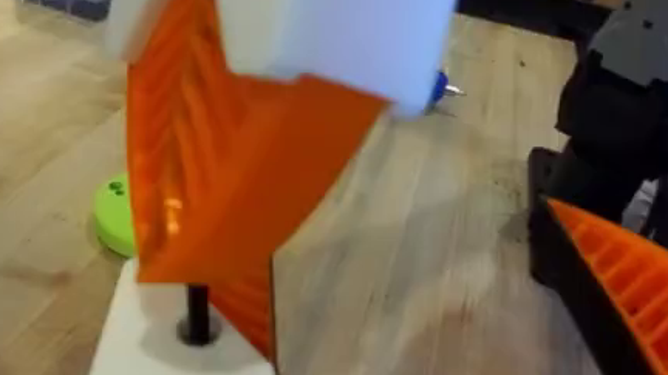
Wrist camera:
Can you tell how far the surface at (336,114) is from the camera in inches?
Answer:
3.9 inches
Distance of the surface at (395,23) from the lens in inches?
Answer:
3.7 inches
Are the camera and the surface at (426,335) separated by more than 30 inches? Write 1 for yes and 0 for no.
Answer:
0
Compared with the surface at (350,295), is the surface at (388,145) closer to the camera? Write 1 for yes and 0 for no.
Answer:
0
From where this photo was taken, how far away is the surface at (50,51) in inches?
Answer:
22.7 inches
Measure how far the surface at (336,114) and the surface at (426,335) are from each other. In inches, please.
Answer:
11.9 inches
